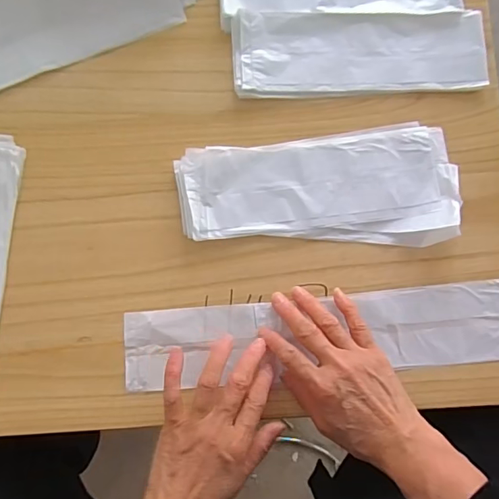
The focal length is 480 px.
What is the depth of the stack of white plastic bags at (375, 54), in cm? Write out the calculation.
Endpoints: (233, 54), (487, 53)
Real size ≈ 25.9 cm
Size in the image = √((487 − 233)² + (54 − 53)²) = 254 px
Depth = focal length × real size / size in the image = 480 × 25.9 / 254 = 48.9 cm
